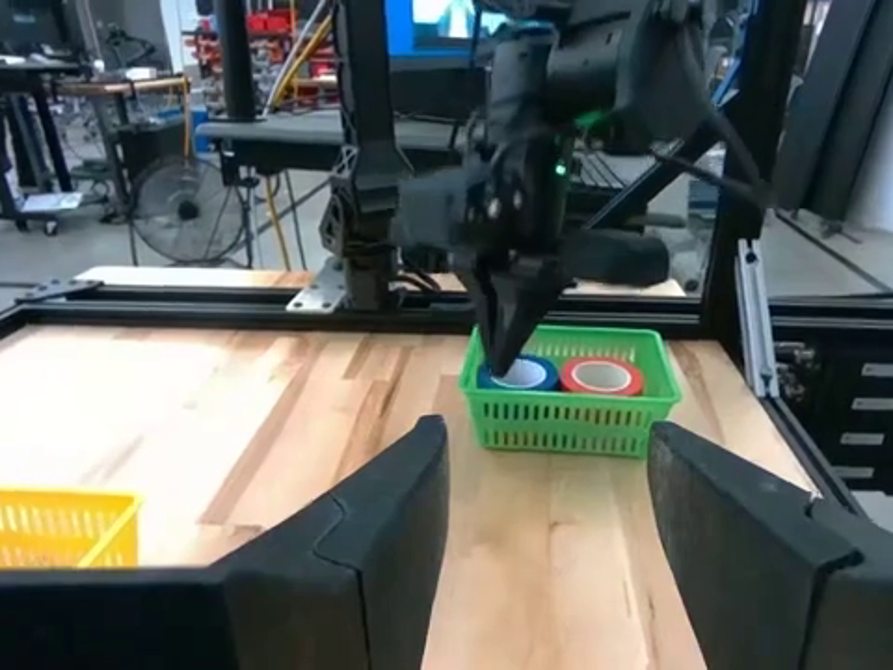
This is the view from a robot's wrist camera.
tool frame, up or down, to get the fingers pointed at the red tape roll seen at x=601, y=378 Down
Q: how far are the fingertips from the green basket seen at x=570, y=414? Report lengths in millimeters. 328 mm
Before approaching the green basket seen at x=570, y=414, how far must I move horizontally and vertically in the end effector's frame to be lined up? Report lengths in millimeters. 42 mm right, 141 mm down
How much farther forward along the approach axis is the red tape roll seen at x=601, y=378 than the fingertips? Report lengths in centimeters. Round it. 33 cm
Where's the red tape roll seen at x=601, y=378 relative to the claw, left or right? Right
